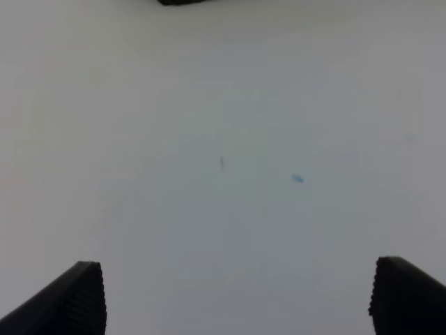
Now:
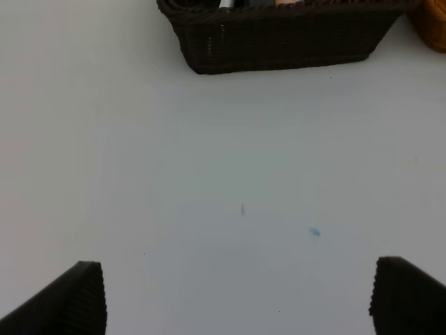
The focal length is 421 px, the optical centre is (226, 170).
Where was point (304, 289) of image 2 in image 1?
[286, 236]
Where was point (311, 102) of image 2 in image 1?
[287, 32]
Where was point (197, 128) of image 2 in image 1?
[163, 67]
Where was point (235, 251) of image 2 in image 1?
[212, 202]
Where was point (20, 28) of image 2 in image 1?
out of view
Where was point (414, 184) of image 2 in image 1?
[398, 118]
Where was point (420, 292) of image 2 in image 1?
on the gripper
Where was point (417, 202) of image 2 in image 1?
[400, 137]
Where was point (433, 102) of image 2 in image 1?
[418, 26]
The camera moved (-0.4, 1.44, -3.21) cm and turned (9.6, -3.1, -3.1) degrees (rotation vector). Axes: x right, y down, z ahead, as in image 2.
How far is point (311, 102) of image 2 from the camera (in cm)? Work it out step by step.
Match in image 1: (287, 32)
Lens distortion: small
With the camera's turn undone = (287, 32) rotated by (-9.6, 3.1, 3.1) degrees = (313, 110)
Shift in y = 110 - 102 = 8 px, too small to triangulate
Depth ≈ 51.1 cm
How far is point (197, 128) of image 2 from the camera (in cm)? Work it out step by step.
Match in image 1: (163, 67)
Lens distortion: small
With the camera's turn undone = (163, 67) rotated by (-9.6, 3.1, 3.1) degrees = (191, 137)
Shift in y = 137 - 128 = 9 px, too small to triangulate
Depth ≈ 48.1 cm
